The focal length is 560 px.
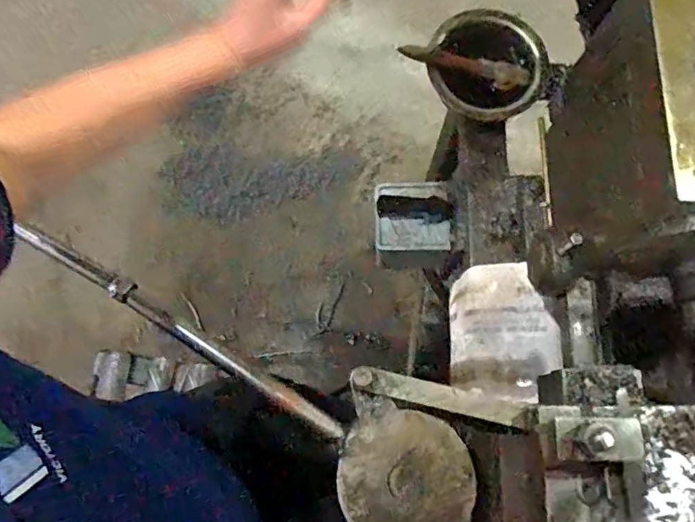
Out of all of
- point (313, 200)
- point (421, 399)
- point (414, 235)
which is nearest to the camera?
point (421, 399)

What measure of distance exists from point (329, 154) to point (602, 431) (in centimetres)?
119.6

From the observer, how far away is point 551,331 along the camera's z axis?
22.34 inches

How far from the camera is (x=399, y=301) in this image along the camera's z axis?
1.33 m

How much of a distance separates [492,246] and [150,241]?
1001 mm

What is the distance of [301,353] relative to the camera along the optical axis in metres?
1.35

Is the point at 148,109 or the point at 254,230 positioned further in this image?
the point at 254,230

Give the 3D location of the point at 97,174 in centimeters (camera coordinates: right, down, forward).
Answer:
(-60.4, -20.9, 136.4)

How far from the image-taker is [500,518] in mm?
410

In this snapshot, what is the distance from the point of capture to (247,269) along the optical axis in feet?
4.70

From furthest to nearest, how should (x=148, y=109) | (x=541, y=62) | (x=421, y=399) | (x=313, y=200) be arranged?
1. (x=313, y=200)
2. (x=148, y=109)
3. (x=541, y=62)
4. (x=421, y=399)

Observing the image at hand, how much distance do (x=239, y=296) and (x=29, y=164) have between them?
555 millimetres

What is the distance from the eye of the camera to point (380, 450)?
16.38 inches

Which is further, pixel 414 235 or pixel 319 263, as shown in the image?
pixel 319 263

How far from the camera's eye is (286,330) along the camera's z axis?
4.449 ft

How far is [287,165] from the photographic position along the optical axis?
145.3 centimetres

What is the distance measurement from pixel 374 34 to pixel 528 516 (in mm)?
1293

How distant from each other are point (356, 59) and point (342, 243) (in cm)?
48.3

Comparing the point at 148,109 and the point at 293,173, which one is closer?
the point at 148,109

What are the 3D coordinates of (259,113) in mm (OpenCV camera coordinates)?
(-232, -390, 1485)

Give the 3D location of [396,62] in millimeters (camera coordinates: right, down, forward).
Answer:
(129, -522, 1475)

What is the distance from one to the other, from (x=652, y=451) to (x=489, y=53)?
44.1 centimetres

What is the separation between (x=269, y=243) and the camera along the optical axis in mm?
1448
